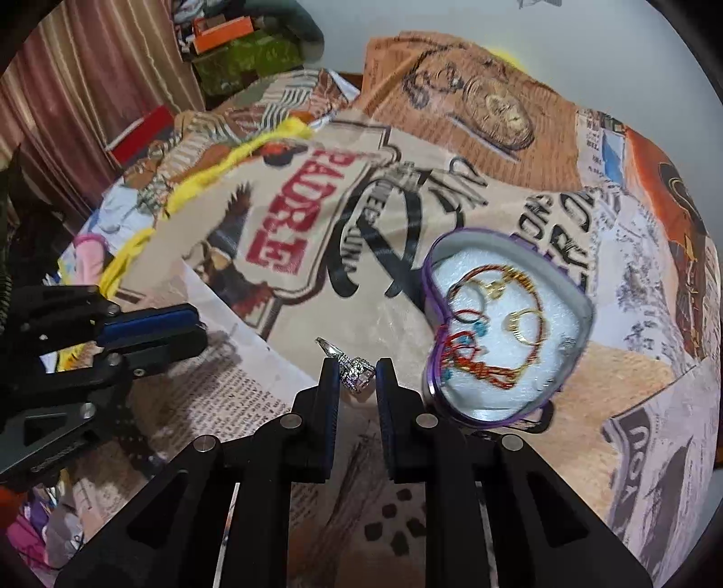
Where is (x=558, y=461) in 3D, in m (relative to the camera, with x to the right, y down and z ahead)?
(0.094, 0.074, 0.085)

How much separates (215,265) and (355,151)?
248 mm

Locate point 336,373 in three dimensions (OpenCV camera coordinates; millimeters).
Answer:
(-6, 30, 108)

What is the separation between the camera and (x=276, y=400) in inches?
5.62

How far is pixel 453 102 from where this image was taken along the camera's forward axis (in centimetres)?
29.7

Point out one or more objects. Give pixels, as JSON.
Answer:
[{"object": "orange box", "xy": [224, 33]}]

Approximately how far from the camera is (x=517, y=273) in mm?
131

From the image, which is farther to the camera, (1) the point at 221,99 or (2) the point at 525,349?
(1) the point at 221,99

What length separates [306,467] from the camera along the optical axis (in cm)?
6.4

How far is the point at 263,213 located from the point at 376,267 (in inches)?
3.54

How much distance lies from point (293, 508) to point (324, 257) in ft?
0.49

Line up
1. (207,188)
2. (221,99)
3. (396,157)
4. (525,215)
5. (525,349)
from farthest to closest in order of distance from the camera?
(221,99), (396,157), (207,188), (525,215), (525,349)

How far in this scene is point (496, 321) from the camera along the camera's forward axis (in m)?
0.12

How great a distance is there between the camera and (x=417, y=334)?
15.0 cm

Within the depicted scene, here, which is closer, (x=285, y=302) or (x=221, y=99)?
(x=285, y=302)

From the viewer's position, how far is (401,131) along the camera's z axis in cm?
31.9

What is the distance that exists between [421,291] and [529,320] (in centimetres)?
6.5

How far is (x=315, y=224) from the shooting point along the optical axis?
18.6 centimetres
